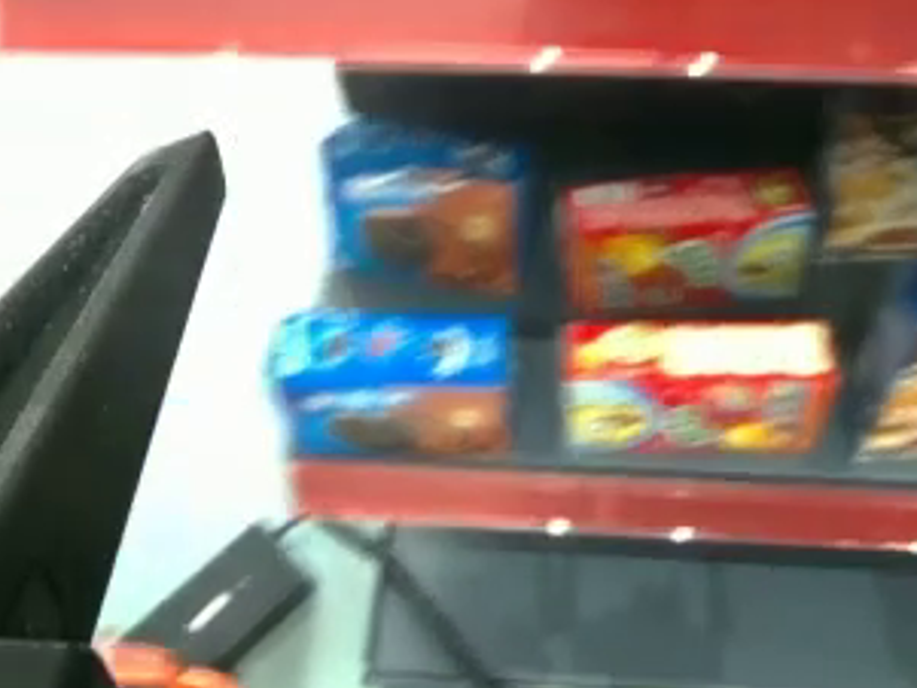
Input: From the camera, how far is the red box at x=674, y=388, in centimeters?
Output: Around 55.0 cm.
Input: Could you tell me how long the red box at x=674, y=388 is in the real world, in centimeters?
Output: I make the red box at x=674, y=388 about 14.8 cm.
